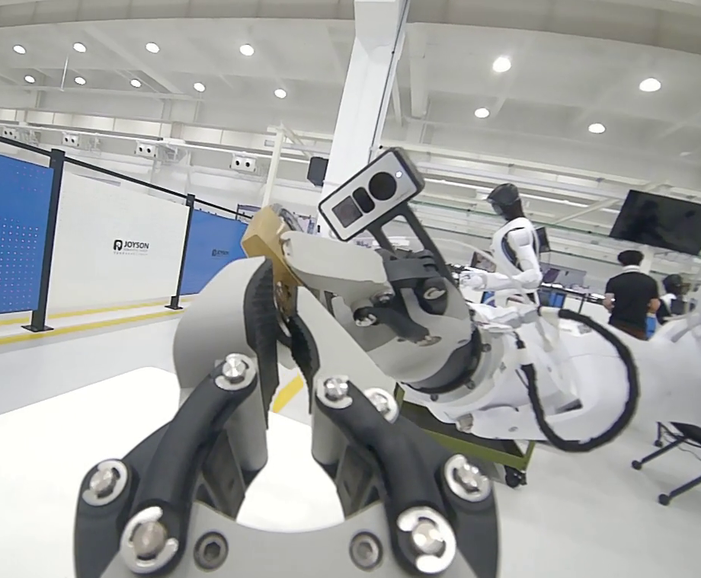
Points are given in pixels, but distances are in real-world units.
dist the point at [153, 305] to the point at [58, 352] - 4.9 feet.
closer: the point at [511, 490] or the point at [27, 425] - The point at [27, 425].
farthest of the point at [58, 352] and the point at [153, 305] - The point at [153, 305].
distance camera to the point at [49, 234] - 6.7 feet.
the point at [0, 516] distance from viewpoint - 0.9 feet.
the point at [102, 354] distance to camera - 6.6 feet.
